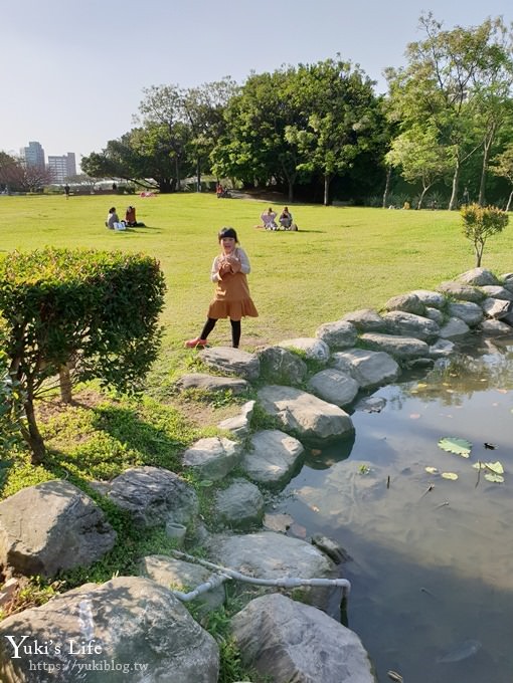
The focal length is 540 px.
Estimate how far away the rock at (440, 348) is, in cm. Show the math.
Edge pixels: (429, 347), (454, 347)
True size ≈ 37.9 cm
Apparent size = 454 - 429 = 25 px
Depth = focal length * true size / apparent size = 540 * 37.9 / 25 = 818.6 cm
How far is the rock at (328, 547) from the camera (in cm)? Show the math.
Edge pixels: (315, 534), (347, 562)
True size ≈ 29.7 cm
Apparent size = sqrt((347 - 315)^2 + (562 - 534)^2) = 43 px
Depth = focal length * true size / apparent size = 540 * 29.7 / 43 = 373.0 cm
